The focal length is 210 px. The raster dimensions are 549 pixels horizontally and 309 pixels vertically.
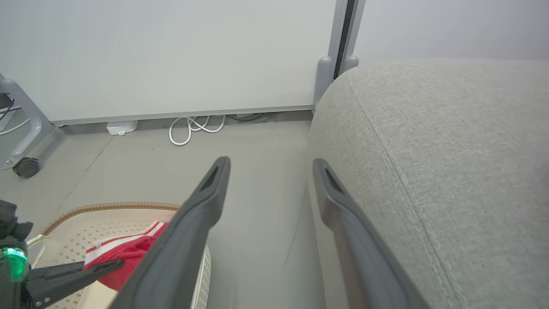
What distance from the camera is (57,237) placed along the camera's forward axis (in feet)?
1.137

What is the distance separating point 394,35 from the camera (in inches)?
22.27

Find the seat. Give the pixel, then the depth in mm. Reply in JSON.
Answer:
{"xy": [450, 150], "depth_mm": 175}

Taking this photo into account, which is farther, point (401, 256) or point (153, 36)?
point (153, 36)

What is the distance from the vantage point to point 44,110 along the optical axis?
0.652 meters

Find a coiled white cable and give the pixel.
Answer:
(189, 128)

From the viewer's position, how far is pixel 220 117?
2.619 feet

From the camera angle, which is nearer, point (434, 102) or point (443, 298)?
point (443, 298)

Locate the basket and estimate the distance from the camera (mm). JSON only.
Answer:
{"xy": [107, 207], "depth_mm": 366}

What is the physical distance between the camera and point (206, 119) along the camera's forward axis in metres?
0.780

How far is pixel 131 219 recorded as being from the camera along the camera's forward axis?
39.0 cm

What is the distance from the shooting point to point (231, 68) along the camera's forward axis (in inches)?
23.73

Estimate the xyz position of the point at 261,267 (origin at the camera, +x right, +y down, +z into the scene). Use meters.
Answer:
(-0.023, 0.243, 0.439)

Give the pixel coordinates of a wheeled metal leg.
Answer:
[25, 167]

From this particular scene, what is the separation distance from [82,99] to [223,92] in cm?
44.9

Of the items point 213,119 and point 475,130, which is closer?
point 475,130

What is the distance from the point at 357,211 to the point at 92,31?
0.728 metres

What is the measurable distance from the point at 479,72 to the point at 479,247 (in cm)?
26.1

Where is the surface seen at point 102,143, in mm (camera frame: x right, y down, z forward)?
(-593, -31, 713)

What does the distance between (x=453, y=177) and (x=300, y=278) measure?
36.5 cm

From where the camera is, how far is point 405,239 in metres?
0.154
